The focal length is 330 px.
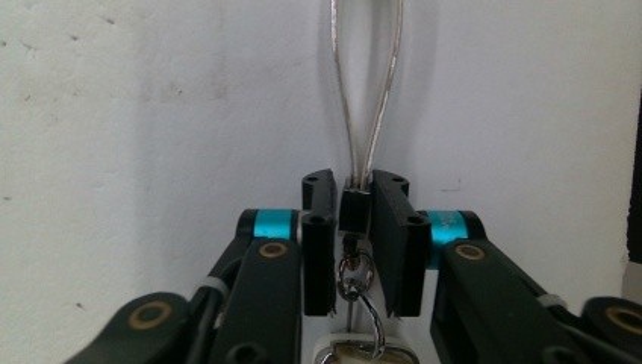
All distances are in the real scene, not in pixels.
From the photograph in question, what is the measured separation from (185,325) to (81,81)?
106 millimetres

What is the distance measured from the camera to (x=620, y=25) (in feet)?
0.351

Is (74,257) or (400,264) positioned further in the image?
(74,257)

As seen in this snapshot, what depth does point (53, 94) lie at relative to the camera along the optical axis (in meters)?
0.117

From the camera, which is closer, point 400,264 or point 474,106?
point 400,264

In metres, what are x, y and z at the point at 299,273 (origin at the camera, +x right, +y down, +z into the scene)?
(-0.004, 0.017, 0.062)

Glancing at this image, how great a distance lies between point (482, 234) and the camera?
7.7 centimetres

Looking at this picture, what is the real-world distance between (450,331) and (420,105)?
7.2 cm

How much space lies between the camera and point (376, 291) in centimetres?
10.2

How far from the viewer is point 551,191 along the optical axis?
0.373ft

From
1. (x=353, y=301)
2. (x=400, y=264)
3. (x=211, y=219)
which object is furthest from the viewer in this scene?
(x=211, y=219)

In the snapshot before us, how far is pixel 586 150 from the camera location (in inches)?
4.40

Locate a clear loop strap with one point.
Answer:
(367, 91)

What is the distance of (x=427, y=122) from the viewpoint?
113 mm

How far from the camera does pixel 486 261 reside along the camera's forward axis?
6.5 centimetres

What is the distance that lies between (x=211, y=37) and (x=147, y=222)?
0.229ft

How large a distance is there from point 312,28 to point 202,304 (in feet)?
0.300

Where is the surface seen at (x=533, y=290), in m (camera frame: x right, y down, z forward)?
(0.041, 0.021, 0.063)

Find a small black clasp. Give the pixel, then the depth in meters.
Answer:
[353,213], 0.092 meters
